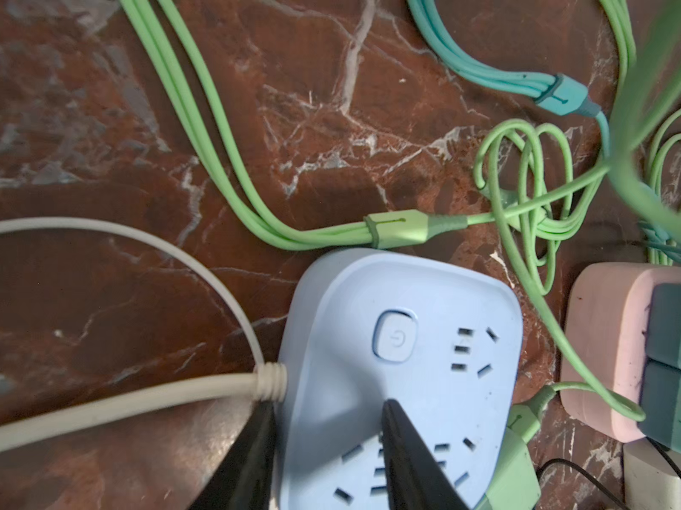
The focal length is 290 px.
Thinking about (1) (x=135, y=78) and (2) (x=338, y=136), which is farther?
(2) (x=338, y=136)

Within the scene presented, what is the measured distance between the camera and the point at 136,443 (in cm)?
9.5

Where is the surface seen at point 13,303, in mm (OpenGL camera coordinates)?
(-94, -13, -79)

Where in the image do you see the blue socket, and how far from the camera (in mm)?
(408,336), 97 mm

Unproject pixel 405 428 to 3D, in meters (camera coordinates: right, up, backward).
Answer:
(0.018, -0.044, -0.079)

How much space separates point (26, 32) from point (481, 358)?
17.4 cm

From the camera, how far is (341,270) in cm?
8.8

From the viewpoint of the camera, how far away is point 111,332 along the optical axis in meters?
0.09

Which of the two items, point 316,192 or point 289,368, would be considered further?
point 316,192

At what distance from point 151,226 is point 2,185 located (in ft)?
0.12

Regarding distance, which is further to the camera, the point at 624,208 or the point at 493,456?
the point at 624,208

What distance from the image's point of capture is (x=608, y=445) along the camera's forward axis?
228 millimetres

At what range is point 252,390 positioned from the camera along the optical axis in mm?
91

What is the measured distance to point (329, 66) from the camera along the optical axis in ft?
0.36

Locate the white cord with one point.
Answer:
[98,410]

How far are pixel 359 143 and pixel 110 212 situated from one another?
0.299 feet

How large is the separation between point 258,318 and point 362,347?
0.138ft

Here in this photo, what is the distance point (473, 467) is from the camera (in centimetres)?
12.0

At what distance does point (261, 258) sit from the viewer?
0.350 ft
